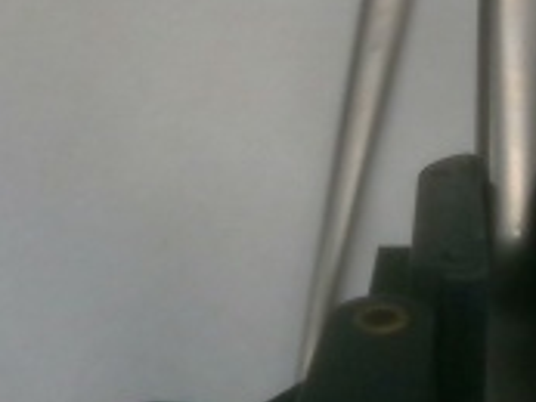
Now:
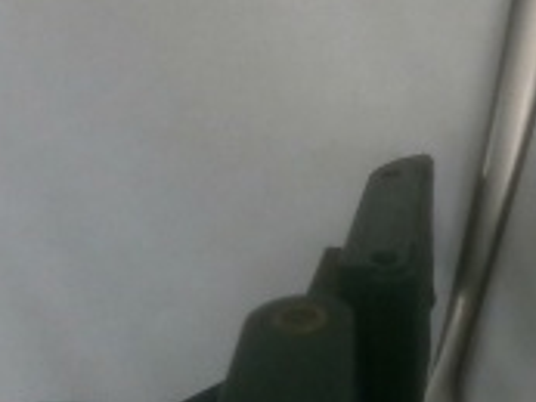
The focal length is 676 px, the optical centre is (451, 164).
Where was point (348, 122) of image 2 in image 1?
[231, 214]
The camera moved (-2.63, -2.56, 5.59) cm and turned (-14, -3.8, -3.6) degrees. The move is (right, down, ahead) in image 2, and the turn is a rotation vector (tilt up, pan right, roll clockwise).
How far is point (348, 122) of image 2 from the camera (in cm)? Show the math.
Match in image 1: (231, 214)
Lens distortion: small
Corrected for the turn = (231, 214) rotated by (14, 3.8, 3.6) degrees = (280, 36)
Shift in y = 36 − 122 = -86 px
Pixels from centre = 36 − 164 = -128 px
Depth = (focal length × move down − pixels from centre × move ahead) / shift = (676 × (-2.56) − (-128) × 5.59) / (-86) = (-1730.56 − (-715.52)) / (-86) = -1015.04 / (-86) = 11.8 cm
